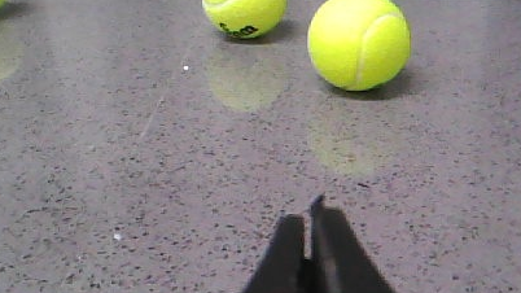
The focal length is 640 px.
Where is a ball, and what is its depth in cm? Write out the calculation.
Position in the image: (359, 39)
Edges: (307, 40), (410, 40)
Size in the image = 410 - 307 = 103 px
Physical size ~ 6.6 cm
Distance from the camera = focal length * physical size / size in the image = 640 * 6.6 / 103 = 41.0 cm
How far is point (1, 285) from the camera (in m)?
0.25
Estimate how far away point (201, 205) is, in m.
0.30
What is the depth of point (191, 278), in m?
0.25
